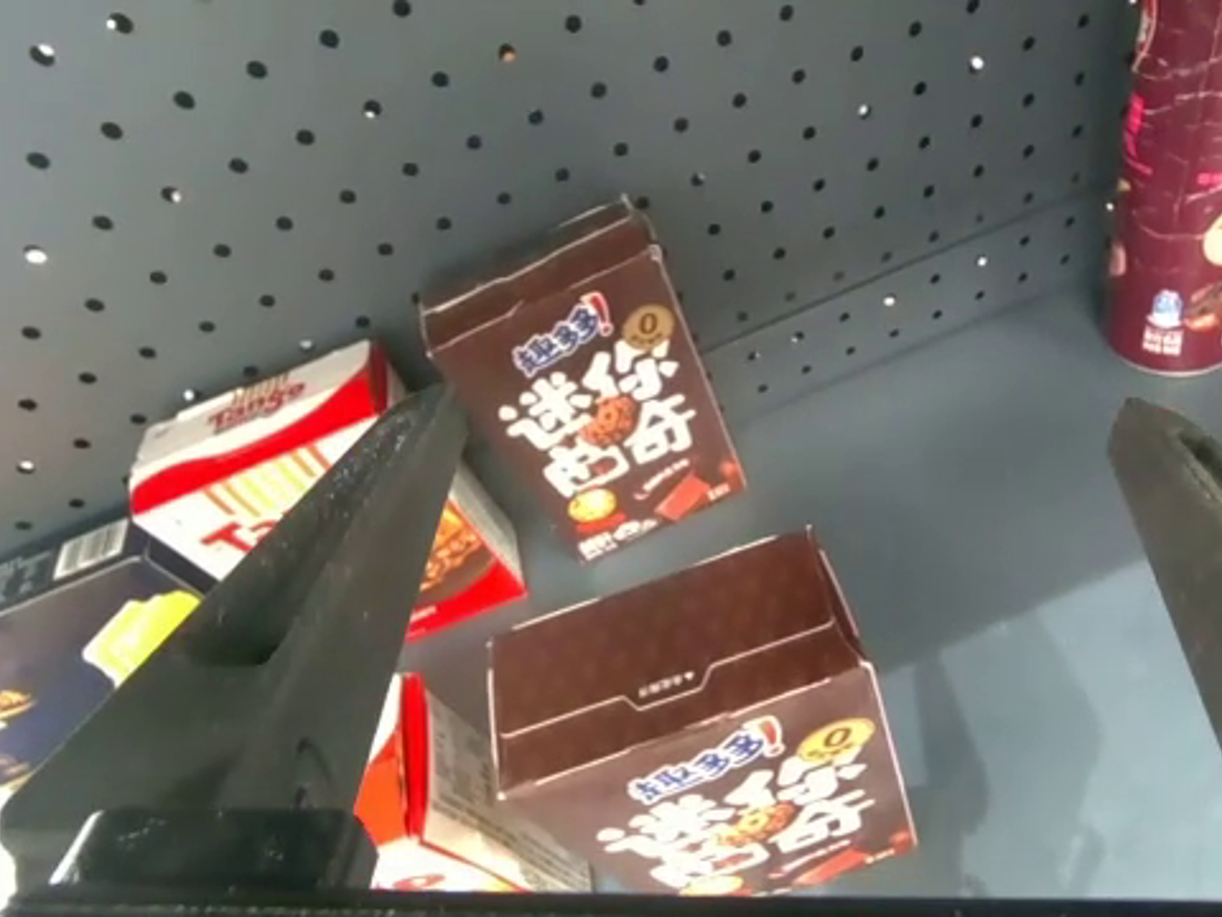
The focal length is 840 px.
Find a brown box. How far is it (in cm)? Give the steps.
Position in the image: (696, 752)
Edge pixels: (518, 807), (874, 682)
Apparent size = √((874 - 518)² + (807 - 682)²) = 377 px
True size ≈ 8.7 cm
Distance = focal length × true size / apparent size = 840 × 8.7 / 377 = 19.4 cm
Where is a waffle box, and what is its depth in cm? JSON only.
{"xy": [238, 457], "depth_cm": 30.2}
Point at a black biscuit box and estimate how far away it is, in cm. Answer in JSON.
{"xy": [39, 627], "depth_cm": 34.5}
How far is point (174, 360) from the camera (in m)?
0.324
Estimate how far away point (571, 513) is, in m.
0.387
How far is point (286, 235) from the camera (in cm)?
30.7
